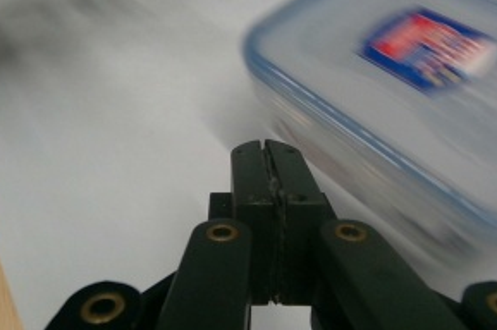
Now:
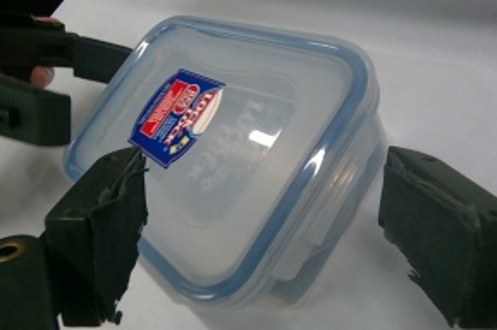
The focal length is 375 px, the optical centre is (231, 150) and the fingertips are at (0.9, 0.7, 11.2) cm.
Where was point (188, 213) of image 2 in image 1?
[470, 147]
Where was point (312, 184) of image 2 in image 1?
out of view
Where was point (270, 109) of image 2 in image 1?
out of view
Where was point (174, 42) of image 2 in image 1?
out of view
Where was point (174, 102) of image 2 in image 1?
[423, 35]
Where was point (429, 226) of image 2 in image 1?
out of view
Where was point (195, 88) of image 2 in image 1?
[452, 31]
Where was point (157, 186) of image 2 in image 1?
[416, 111]
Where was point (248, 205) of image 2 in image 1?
out of view
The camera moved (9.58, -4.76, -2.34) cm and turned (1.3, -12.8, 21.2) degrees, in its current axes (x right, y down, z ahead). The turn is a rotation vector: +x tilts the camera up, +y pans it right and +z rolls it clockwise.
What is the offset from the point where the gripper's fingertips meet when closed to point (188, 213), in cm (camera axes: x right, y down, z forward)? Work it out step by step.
Same point in image 1: (470, 147)
Lens distortion: small
Without the rotation = (470, 147) rotated by (-1.3, 12.8, -21.2) degrees = (586, 36)
Shift in x = 586 - 188 = 398 px
Pixels from centre = 586 - 231 = 355 px
Depth = (focal length * move right - pixels from centre * move ahead) / shift = (375 * 9.58 - 355 * (-2.34)) / 398 = (3592.5 - (-830.7)) / 398 = 4423.2 / 398 = 11.1 cm
Right of the camera = (x - centre x) * depth / focal length = (188 - 231) * 11.1 / 375 = -1.3 cm
Down from the camera = (y - centre y) * depth / focal length = (213 - 150) * 11.1 / 375 = 1.9 cm
Offset = (right, down, depth) - fingertips = (-1.3, 1.9, 11.1) - (0.9, 0.7, 11.2) = (-2.2, 1.2, -0.1) cm
Between the fingers? maybe
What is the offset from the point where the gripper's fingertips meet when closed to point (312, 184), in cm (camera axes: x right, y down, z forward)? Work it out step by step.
Same point in image 1: out of view, so can't triangulate
Depth: about 9.8 cm
Right of the camera = (x - centre x) * depth / focal length = (312 - 231) * 9.8 / 375 = 2.1 cm
Down from the camera = (y - centre y) * depth / focal length = (184 - 150) * 9.8 / 375 = 0.9 cm
Offset = (right, down, depth) - fingertips = (2.1, 0.9, 9.8) - (0.9, 0.7, 11.2) = (1.2, 0.2, -1.4) cm
Between the fingers? yes
